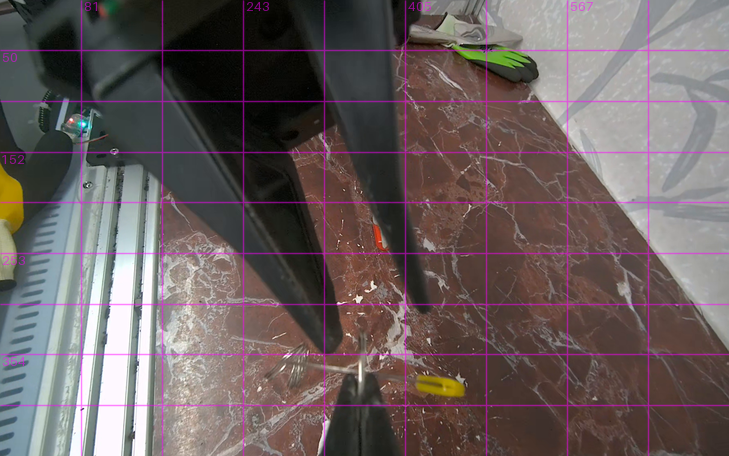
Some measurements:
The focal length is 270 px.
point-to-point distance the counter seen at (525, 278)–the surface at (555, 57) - 48 centimeters
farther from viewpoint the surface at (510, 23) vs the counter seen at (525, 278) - The surface at (510, 23)
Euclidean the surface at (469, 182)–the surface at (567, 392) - 29 centimeters
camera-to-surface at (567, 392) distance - 33 centimeters
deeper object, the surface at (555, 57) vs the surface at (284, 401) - The surface at (555, 57)
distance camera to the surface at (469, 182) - 45 centimeters
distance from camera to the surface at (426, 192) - 43 centimeters
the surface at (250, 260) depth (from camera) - 7 centimeters
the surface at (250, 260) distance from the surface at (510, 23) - 85 centimeters
